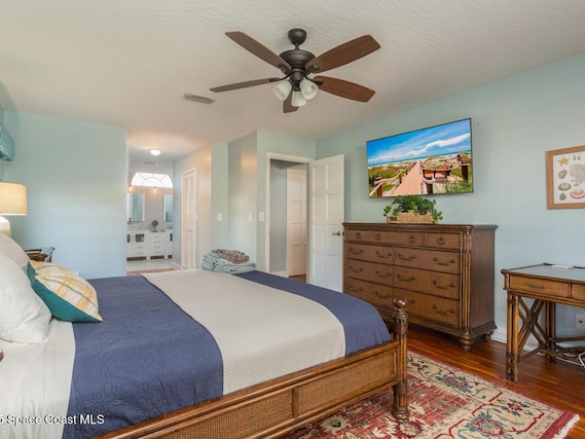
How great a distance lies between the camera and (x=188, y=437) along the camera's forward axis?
45.0 inches

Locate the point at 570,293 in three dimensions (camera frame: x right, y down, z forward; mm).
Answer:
(1751, 467, 2019)

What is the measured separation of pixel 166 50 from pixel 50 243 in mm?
3179

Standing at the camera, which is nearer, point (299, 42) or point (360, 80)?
point (299, 42)

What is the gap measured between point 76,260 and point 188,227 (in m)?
2.47

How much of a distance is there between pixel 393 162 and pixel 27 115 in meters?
4.53

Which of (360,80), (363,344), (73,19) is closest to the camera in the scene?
(363,344)

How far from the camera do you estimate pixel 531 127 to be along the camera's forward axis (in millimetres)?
2783

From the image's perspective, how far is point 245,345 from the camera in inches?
52.4

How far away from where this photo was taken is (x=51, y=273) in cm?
151

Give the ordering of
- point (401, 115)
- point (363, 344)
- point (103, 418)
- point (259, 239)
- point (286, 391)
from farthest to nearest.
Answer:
point (259, 239), point (401, 115), point (363, 344), point (286, 391), point (103, 418)

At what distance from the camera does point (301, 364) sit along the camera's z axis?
57.6 inches

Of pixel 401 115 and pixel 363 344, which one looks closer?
pixel 363 344

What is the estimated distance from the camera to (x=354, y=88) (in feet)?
7.78

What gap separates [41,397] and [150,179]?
28.7ft

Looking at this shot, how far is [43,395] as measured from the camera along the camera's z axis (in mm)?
972

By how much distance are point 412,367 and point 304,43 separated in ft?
8.35

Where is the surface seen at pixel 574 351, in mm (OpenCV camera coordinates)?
(2166, 1012, 2460)

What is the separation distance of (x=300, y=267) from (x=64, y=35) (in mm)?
5001

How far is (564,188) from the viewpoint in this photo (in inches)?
101

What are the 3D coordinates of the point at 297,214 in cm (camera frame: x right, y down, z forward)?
(10, -10, 641)

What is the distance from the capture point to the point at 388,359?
1765 mm

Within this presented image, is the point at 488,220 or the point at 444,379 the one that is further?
the point at 488,220
